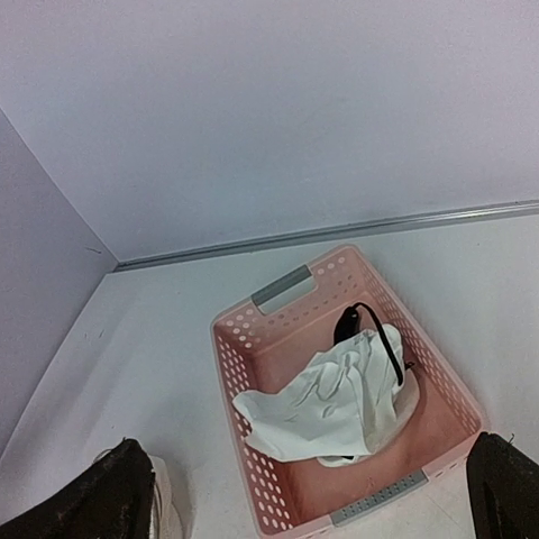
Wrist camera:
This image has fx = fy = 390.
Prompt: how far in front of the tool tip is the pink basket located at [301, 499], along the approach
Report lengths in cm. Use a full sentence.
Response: The gripper's remaining advance to be level with the pink basket located at [301, 499] is 15.0 cm.

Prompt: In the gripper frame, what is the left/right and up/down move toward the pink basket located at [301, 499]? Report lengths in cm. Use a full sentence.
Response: In gripper coordinates, pointing the fingers straight at the pink basket located at [301, 499] calls for a shift of 0.9 cm left and 27.8 cm down.

